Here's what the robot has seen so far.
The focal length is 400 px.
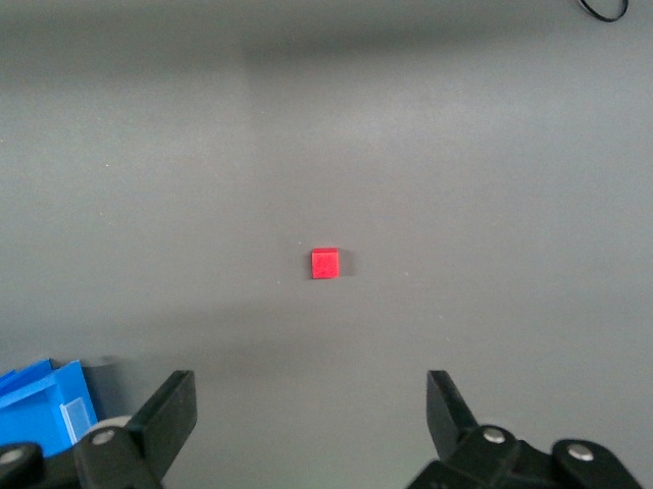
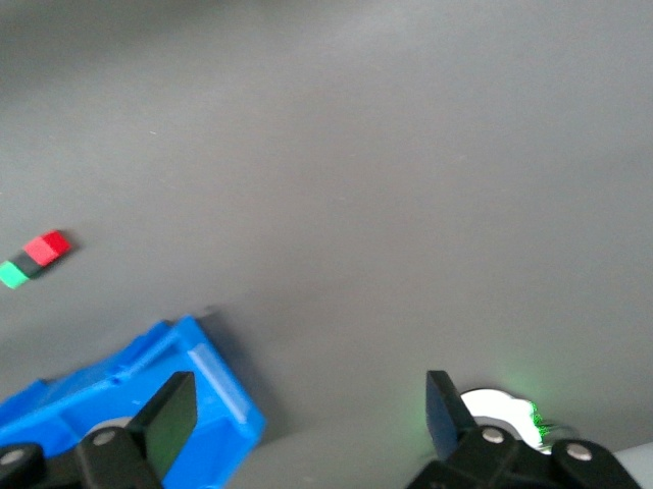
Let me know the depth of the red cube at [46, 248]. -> Depth: 58.9 centimetres.
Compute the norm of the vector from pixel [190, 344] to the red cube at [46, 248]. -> It comes to 26.0 centimetres.
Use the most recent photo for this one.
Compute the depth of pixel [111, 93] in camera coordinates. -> Depth: 55.1 centimetres.
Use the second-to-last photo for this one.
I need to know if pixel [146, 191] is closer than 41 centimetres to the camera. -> No.
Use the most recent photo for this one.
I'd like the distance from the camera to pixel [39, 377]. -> Approximately 70.4 centimetres.
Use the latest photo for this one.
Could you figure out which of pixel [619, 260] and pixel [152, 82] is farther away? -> Looks like pixel [619, 260].
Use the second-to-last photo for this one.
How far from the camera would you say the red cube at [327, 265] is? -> About 55.1 centimetres from the camera.
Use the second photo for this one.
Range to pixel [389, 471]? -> Its depth is about 79.6 centimetres.
